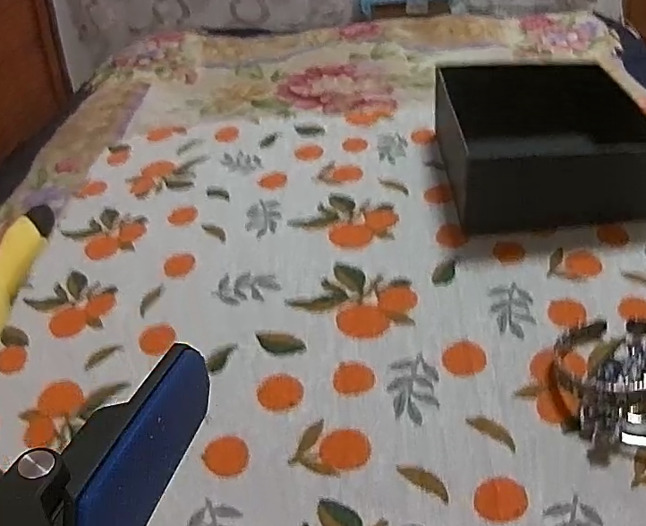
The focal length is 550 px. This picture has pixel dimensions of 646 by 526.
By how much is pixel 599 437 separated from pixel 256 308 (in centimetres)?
18.0

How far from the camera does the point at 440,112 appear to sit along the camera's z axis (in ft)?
1.180

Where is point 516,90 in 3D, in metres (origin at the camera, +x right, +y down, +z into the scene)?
(0.140, -0.126, 0.371)

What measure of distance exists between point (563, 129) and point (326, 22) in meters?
1.888

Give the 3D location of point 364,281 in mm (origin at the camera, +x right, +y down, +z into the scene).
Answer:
(22, 10, 297)

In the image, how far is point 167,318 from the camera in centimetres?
29.2

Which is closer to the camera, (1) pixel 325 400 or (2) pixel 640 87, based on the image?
(1) pixel 325 400

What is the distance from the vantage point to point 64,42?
2.059 metres

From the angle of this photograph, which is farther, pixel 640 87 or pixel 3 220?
pixel 640 87

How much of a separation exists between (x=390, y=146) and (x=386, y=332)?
0.570ft

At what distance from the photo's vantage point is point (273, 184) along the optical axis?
37.4 cm

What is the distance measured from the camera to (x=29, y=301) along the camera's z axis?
311mm

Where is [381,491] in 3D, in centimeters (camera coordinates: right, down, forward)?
(2.0, 9.2, 20.8)

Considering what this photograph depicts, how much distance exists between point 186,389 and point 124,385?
17.1 cm

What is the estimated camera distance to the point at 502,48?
1269mm

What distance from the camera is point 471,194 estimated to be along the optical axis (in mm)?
292

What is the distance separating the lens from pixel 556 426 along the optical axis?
8.51 inches

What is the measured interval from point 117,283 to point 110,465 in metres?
0.254

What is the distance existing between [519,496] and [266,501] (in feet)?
0.330

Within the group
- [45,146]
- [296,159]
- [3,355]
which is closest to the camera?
[3,355]

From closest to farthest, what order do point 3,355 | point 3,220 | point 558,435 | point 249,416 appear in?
point 558,435
point 249,416
point 3,355
point 3,220

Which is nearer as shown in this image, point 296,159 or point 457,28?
point 296,159

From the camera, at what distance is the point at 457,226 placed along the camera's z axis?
321mm
